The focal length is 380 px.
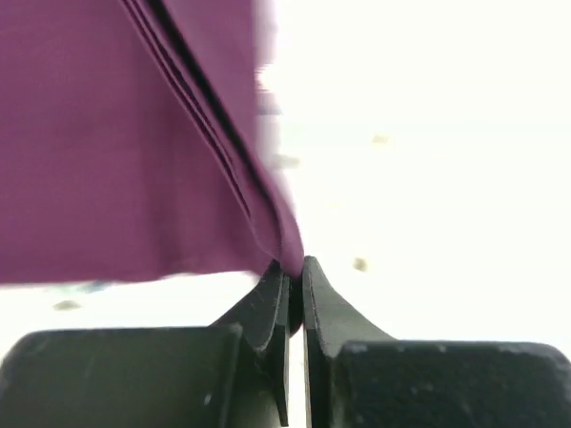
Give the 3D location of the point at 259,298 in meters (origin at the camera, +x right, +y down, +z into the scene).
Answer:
(-0.007, 0.022, 0.097)

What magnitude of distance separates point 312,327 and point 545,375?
0.172 ft

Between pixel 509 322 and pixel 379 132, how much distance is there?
0.24 m

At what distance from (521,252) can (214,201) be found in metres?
0.28

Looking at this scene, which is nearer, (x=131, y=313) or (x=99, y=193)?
(x=99, y=193)

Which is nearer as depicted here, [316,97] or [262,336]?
[262,336]

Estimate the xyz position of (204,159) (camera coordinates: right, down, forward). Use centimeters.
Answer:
(-5.6, -3.7, 26.2)

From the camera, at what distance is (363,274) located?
325 mm

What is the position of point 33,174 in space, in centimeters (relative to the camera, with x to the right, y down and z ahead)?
(-17.2, -2.7, 26.1)

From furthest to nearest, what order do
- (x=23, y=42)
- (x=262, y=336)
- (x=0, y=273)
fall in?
(x=0, y=273) → (x=23, y=42) → (x=262, y=336)

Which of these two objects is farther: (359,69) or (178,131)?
(359,69)

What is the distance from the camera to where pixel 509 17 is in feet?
0.92

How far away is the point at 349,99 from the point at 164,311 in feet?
0.74

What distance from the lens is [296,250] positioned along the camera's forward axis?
0.14 m

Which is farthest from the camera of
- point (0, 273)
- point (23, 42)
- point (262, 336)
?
point (0, 273)

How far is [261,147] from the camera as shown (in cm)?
28.4

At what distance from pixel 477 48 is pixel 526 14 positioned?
4.5cm

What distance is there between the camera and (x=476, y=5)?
0.28 meters

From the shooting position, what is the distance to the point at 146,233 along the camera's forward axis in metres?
0.28

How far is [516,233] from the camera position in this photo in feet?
1.09

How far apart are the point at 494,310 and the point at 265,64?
0.31 metres

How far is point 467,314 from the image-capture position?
35.1cm

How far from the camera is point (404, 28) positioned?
274 mm
